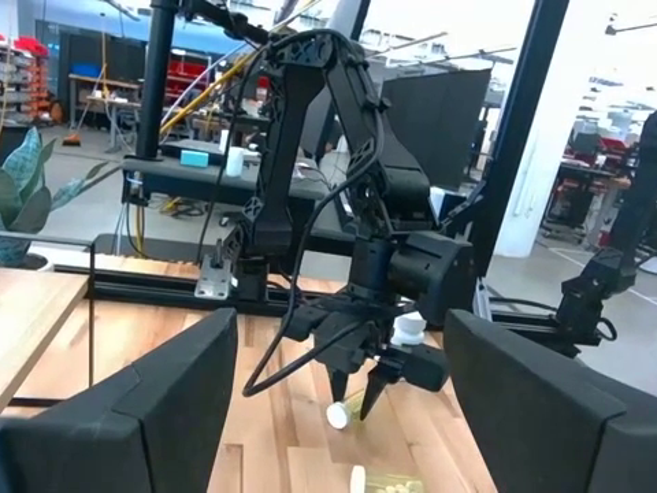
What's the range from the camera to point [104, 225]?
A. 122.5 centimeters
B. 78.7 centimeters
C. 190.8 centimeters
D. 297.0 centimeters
D
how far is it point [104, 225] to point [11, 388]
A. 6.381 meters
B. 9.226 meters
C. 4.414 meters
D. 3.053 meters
D
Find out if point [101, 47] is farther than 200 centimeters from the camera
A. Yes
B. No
A
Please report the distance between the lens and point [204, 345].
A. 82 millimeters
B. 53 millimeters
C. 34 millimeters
A
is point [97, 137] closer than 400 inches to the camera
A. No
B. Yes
B
